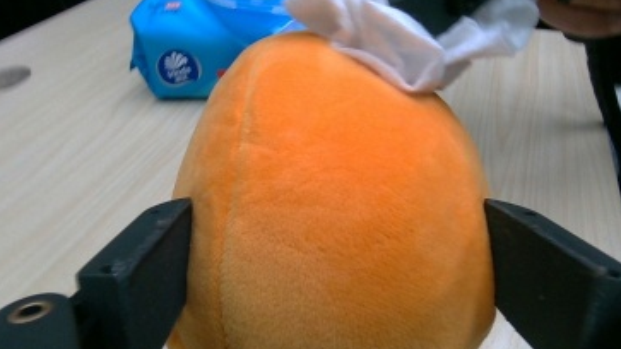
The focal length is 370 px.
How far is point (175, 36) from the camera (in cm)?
27.4
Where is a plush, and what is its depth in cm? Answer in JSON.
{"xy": [339, 310], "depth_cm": 7.1}
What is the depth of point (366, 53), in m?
0.10
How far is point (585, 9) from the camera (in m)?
0.16
